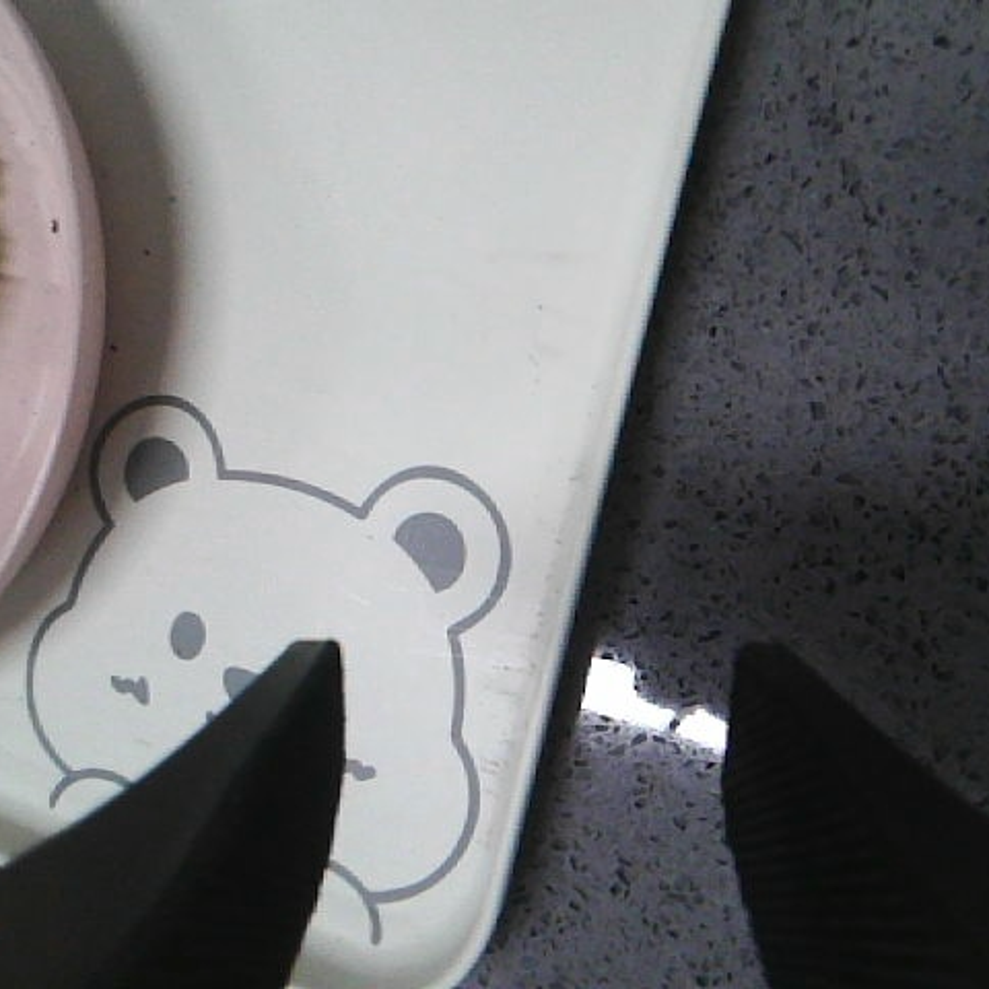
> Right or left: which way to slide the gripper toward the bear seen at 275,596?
left
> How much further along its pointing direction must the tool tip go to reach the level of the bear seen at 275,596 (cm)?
Around 9.4 cm forward.
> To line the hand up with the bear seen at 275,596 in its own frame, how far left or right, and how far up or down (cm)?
Shift 5.6 cm left and 3.6 cm down.
